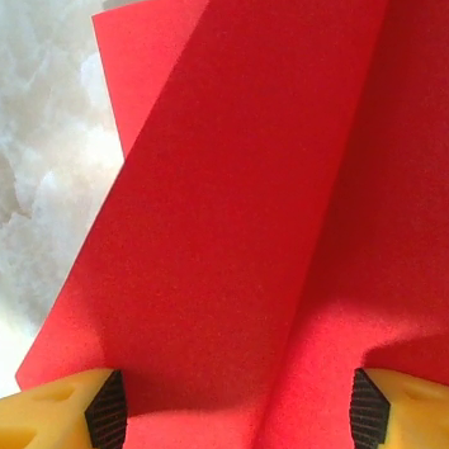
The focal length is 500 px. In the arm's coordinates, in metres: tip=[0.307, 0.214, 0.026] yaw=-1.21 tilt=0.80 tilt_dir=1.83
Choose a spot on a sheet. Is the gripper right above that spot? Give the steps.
Sheet: at (250, 175)
Where the gripper would land: (240, 393)
Error right in the picture ≈ 0.000 m
Error up in the picture ≈ 0.042 m
Picture right, in the arm's axes = (cos(yaw), sin(yaw)) = (cos(-1.21), sin(-1.21)) = (0.353, -0.936)
Picture up, in the arm's axes = (-sin(yaw), cos(yaw)) = (0.936, 0.353)
Move = error right * picture right + error up * picture up = 0.000 * (0.353, -0.936) + 0.042 * (0.936, 0.353) = (0.039, 0.015) m
Target = tip + move = (0.307, 0.214) + (0.039, 0.015) = (0.346, 0.229) m
Distance to move = sqrt(0.039^2 + 0.015^2) = 0.042 m
Lined up (within 0.02 m)? 0.042 >= 0.02, so no
